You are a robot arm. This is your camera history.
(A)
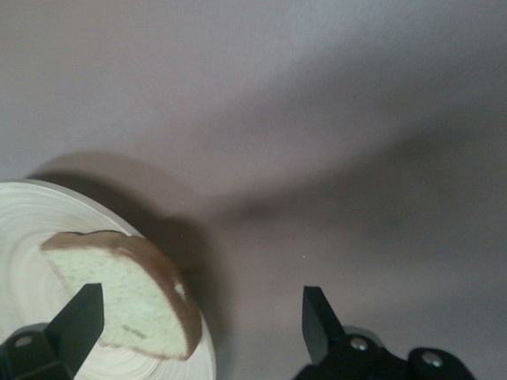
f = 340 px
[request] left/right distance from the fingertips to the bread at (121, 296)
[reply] I'd say 70 mm left.
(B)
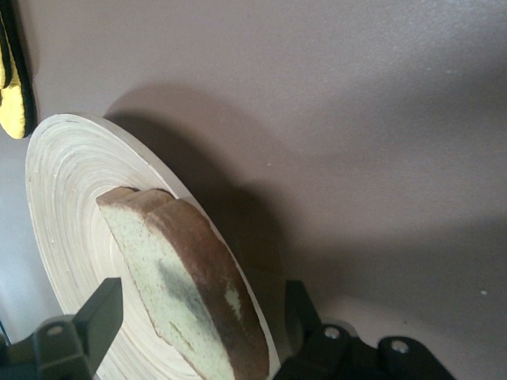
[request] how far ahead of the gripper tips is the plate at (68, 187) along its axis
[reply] It's 136 mm.
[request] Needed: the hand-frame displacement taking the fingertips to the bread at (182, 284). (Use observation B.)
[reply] I'd say 10 mm left, 9 mm up and 7 mm back.
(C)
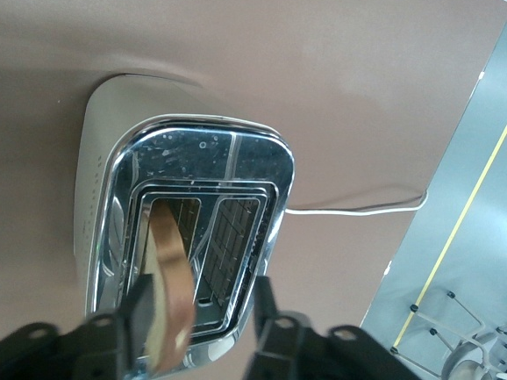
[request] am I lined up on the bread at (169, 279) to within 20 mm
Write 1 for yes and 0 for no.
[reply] 0
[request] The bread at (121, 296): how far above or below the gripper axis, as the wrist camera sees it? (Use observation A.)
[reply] 47 mm down relative to the gripper axis.
